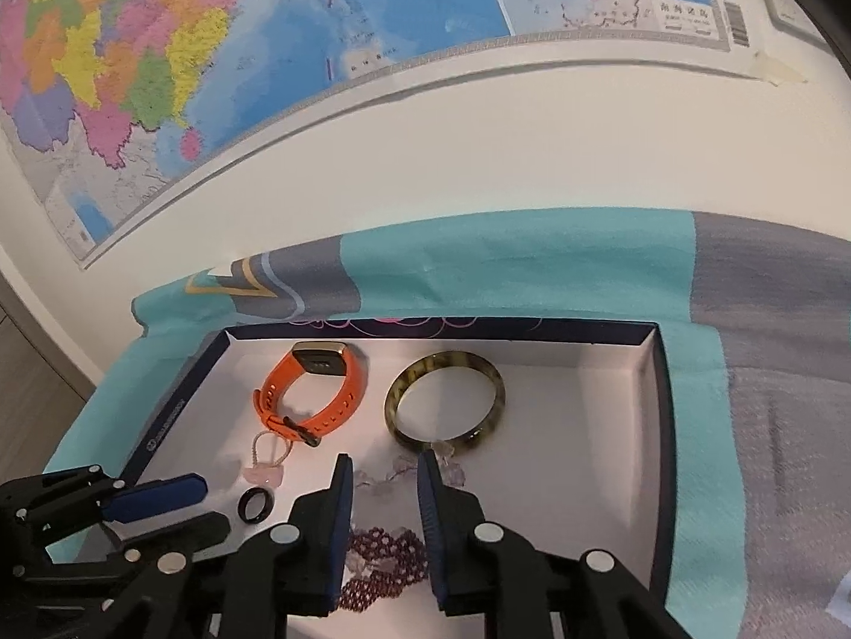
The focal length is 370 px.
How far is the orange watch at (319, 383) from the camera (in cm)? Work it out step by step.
True span ≈ 6.4 cm
Edge pixels: (276, 433), (350, 348)
Span in pixels = √((350 − 276)² + (433 − 348)²) = 113 px
Depth = focal length × true span ÷ span in pixels = 370 × 6.4 ÷ 113 = 21.0 cm
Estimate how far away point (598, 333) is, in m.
0.149
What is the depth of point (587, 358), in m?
0.160
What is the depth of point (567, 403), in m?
0.158
